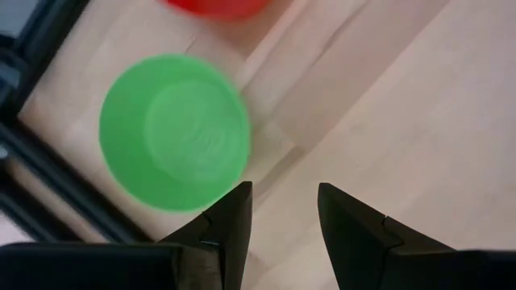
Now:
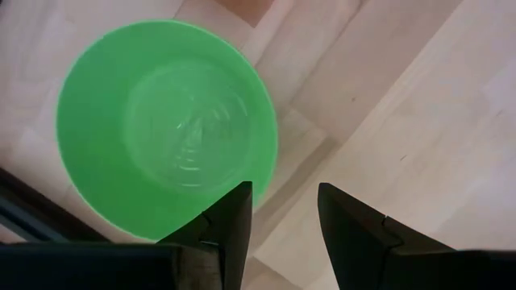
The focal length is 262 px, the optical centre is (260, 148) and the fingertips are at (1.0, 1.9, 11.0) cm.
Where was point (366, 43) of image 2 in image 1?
[330, 76]
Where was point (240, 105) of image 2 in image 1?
[230, 118]
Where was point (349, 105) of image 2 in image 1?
[314, 123]
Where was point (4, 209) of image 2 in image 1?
[54, 180]
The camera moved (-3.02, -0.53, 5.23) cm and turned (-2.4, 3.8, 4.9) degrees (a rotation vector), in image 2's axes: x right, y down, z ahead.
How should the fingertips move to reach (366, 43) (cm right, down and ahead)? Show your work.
Same point in image 1: (330, 76)
Lens distortion: small
Corrected for the turn = (330, 76) rotated by (2.4, -3.8, -4.9) degrees = (306, 60)
Shift in x = 306 − 366 = -60 px
Pixels from centre = 306 − 260 = 46 px
Depth = (focal length × move right − pixels from centre × move ahead) ÷ shift = (262 × (-3.02) − 46 × 5.23) ÷ (-60) = (-791.24 − 240.58) ÷ (-60) = -1031.82 ÷ (-60) = 17.2 cm
Right of the camera = (x − centre x) × depth ÷ focal length = (366 − 260) × 17.2 ÷ 262 = 7.0 cm
Down from the camera = (y − centre y) × depth ÷ focal length = (43 − 148) × 17.2 ÷ 262 = -6.9 cm
Offset = (right, down, depth) − fingertips = (7.0, -6.9, 17.2) − (1.0, 1.9, 11.0) = (6.0, -8.8, 6.2) cm
Would the fingertips close on that exact spot? no
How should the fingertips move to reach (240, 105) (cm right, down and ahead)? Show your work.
Same point in image 1: (230, 118)
Lens distortion: small
Corrected for the turn = (230, 118) rotated by (2.4, -3.8, -4.9) degrees = (209, 110)
Shift in x = 209 − 240 = -31 px
Pixels from centre = 209 − 260 = -51 px
Depth = (focal length × move right − pixels from centre × move ahead) ÷ shift = (262 × (-3.02) − (-51) × 5.23) ÷ (-31) = (-791.24 − (-266.73)) ÷ (-31) = -524.51 ÷ (-31) = 16.9 cm
Right of the camera = (x − centre x) × depth ÷ focal length = (240 − 260) × 16.9 ÷ 262 = -1.3 cm
Down from the camera = (y − centre y) × depth ÷ focal length = (105 − 148) × 16.9 ÷ 262 = -2.8 cm
Offset = (right, down, depth) − fingertips = (-1.3, -2.8, 16.9) − (1.0, 1.9, 11.0) = (-2.3, -4.7, 5.9) cm
Would the fingertips close on that exact spot? no
